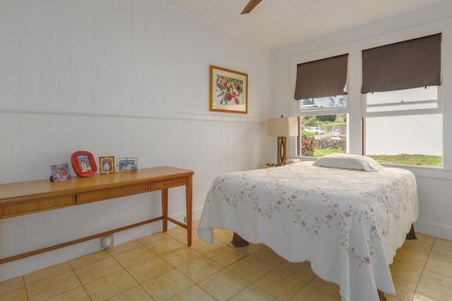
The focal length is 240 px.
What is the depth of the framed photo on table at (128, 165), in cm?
240.6
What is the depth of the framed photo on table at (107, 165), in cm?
228.7
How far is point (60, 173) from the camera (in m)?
1.949
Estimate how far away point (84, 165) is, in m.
2.135
